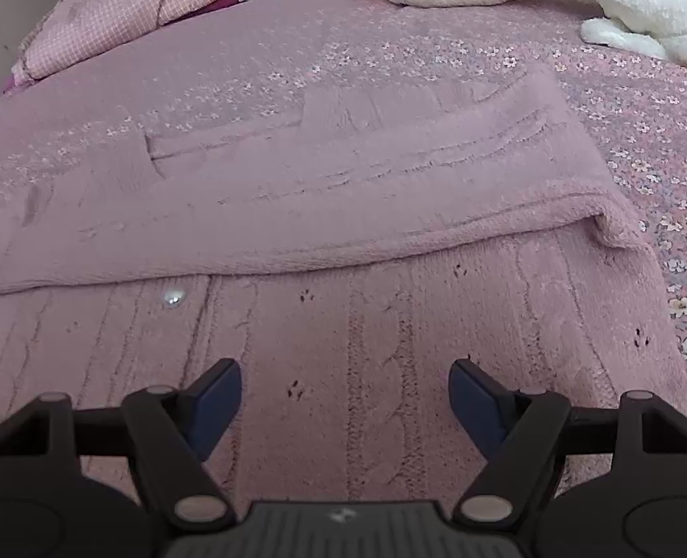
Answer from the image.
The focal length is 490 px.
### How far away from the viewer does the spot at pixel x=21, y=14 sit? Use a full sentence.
The picture puts the spot at pixel x=21, y=14 at a depth of 82.7 in.

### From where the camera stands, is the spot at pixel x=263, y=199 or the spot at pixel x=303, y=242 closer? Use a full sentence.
The spot at pixel x=263, y=199 and the spot at pixel x=303, y=242 differ in depth, and the closer of them is the spot at pixel x=303, y=242.

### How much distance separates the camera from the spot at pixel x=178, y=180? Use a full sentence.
Seen from the camera, the spot at pixel x=178, y=180 lies at a depth of 13.3 in.

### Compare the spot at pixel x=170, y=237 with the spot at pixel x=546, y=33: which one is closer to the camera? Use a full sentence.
Weighing the spot at pixel x=170, y=237 against the spot at pixel x=546, y=33 for camera distance, the nearer is the spot at pixel x=170, y=237.

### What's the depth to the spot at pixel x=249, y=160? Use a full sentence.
Relative to the camera, the spot at pixel x=249, y=160 sits at a depth of 13.2 in.

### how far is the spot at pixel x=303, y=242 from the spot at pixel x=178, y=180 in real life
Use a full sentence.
The segment joining the spot at pixel x=178, y=180 and the spot at pixel x=303, y=242 has a length of 5.7 in.

